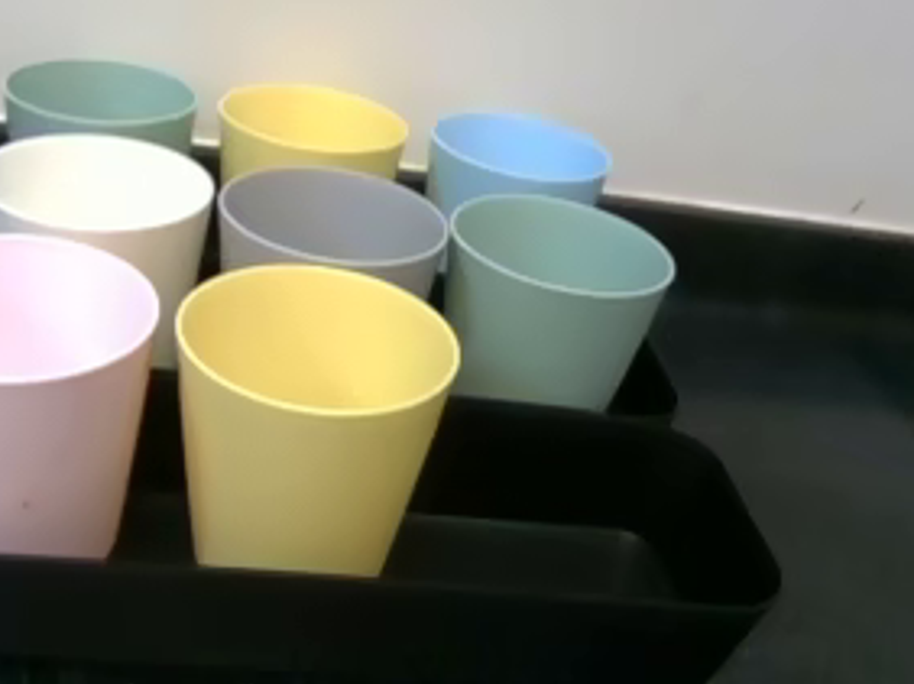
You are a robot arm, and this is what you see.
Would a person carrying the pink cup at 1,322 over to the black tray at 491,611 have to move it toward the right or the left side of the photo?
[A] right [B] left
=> [A]
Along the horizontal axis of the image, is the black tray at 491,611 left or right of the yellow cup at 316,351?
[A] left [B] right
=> [B]
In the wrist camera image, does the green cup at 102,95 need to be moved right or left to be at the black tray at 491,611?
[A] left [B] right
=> [B]
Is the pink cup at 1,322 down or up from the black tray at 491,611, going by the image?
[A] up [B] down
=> [A]
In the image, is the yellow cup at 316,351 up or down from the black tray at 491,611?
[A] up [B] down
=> [A]
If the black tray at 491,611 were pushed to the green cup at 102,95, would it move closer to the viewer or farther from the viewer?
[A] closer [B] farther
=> [B]
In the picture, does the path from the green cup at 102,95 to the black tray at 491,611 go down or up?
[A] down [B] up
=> [A]
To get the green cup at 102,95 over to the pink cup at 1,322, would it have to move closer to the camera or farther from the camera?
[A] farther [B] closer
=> [B]
